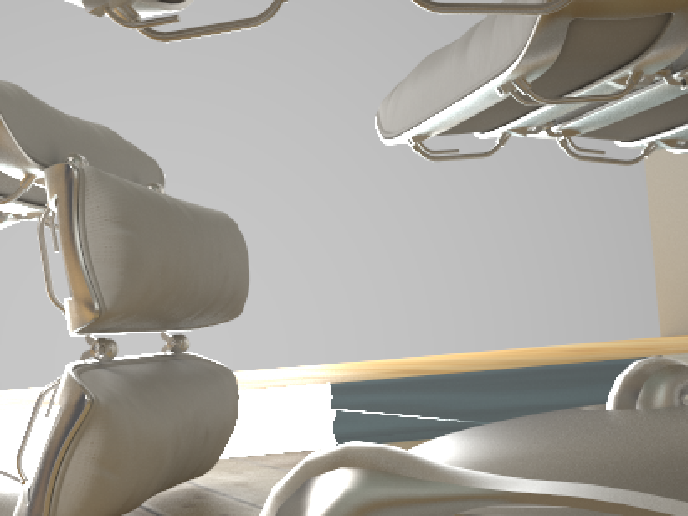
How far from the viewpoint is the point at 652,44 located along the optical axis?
3.95 feet

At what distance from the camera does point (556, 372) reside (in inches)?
161

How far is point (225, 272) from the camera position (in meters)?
1.44

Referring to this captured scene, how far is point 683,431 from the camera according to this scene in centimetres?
127

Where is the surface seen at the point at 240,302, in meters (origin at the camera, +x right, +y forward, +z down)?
(-0.11, 1.58, 0.05)

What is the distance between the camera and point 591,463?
1.22m

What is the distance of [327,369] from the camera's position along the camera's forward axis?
20.6ft

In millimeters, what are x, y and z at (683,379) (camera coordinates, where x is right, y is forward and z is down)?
(306, 1406, 111)

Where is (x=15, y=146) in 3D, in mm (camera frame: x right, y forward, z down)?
(-258, 1150, -88)

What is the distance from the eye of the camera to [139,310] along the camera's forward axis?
3.89 ft

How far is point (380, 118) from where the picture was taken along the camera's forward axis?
1.65 meters

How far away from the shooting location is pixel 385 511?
581mm

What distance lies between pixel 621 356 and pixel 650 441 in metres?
3.99

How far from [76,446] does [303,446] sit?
0.98 metres
